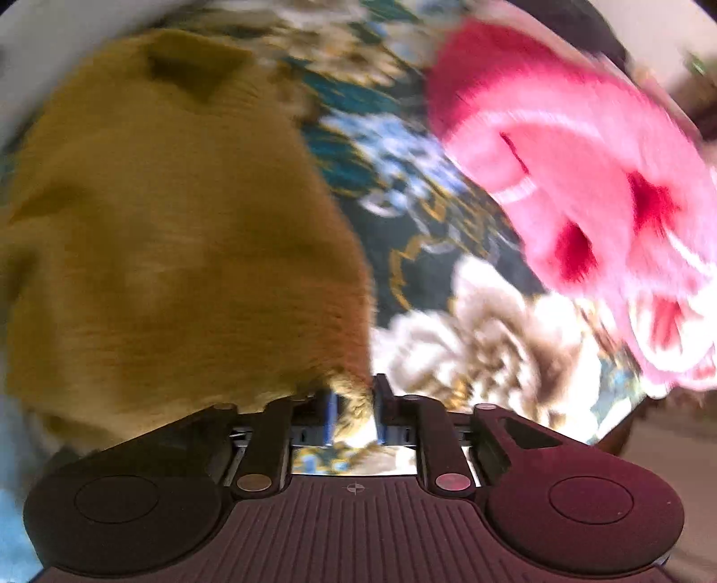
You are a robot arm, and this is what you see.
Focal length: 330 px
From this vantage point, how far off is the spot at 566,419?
approx. 0.255 metres
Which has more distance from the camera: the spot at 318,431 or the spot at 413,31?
the spot at 413,31
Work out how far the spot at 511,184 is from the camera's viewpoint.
approx. 0.200 metres
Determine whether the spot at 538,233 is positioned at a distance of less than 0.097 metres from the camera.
no
